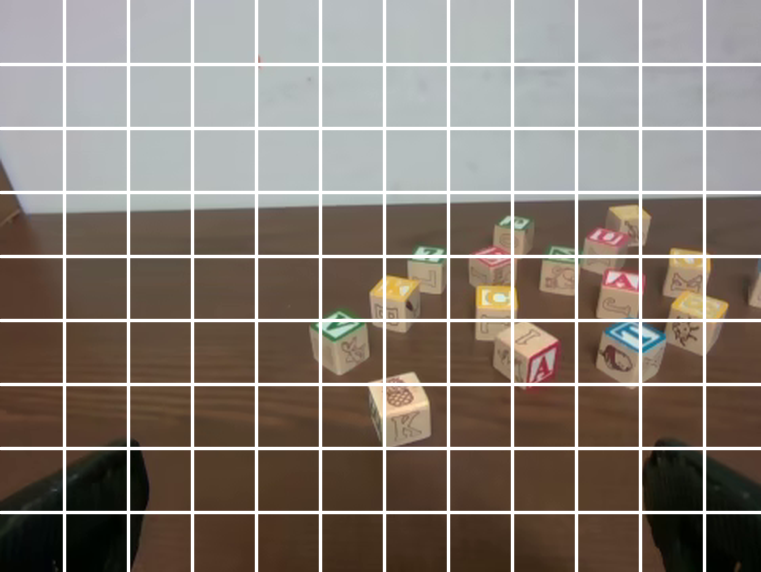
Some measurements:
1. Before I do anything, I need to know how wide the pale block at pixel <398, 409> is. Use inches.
1.3 inches
